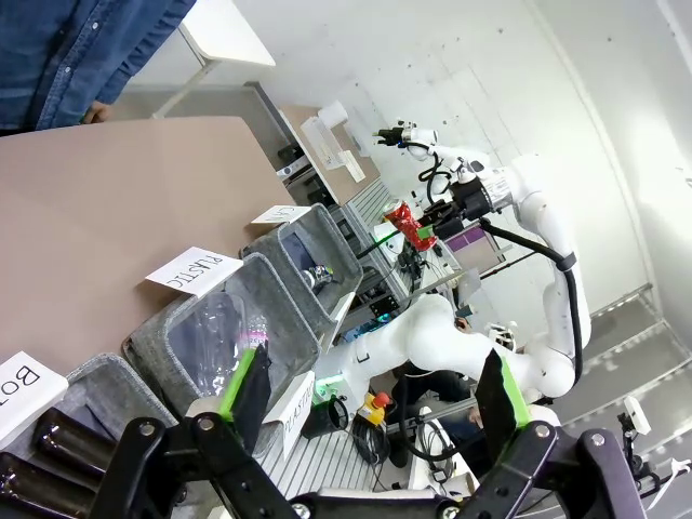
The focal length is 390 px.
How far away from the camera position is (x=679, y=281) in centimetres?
237.7

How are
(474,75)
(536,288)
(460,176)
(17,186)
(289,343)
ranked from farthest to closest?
(536,288), (474,75), (460,176), (289,343), (17,186)

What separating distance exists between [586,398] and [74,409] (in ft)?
11.29

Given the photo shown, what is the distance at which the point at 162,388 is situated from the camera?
44.4 centimetres

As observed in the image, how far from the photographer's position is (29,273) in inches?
14.80

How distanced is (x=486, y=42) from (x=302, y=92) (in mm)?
1719

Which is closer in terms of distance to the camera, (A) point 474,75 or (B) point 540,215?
(B) point 540,215

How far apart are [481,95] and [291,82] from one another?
1730 millimetres

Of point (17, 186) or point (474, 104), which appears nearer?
point (17, 186)

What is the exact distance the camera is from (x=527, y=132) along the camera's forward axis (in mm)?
2966

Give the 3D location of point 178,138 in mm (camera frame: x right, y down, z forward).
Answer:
(-357, -270, 756)

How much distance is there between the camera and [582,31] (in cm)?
210.2

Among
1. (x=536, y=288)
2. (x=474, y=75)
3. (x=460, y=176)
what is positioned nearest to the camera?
(x=460, y=176)

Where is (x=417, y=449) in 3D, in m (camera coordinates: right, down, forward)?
(0.211, 0.542, 1.058)

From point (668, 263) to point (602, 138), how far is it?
3.946 feet

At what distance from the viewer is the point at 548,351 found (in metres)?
0.78

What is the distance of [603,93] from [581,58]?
333mm

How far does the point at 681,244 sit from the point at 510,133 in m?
1.70

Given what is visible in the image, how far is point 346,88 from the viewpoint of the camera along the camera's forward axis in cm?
327.9

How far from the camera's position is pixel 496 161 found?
315.6 centimetres

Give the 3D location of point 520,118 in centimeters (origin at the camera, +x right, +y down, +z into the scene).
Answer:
(147.4, -124.1, 293.4)

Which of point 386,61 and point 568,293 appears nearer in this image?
point 568,293

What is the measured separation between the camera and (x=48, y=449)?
0.28 meters
